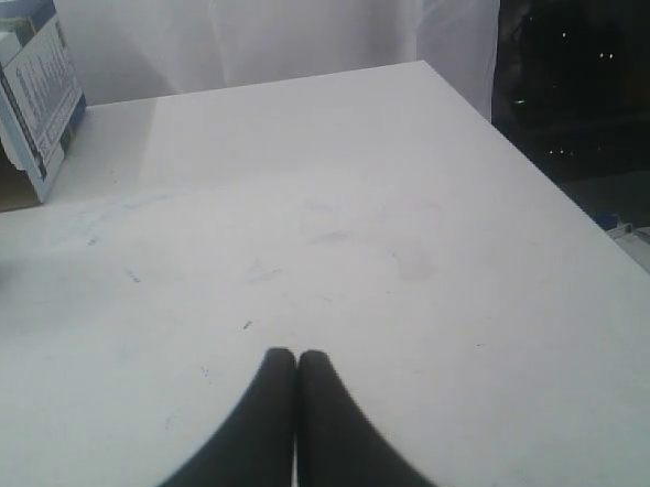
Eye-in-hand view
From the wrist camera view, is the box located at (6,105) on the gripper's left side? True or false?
True
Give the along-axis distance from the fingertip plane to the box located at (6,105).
Approximately 35.5 centimeters.
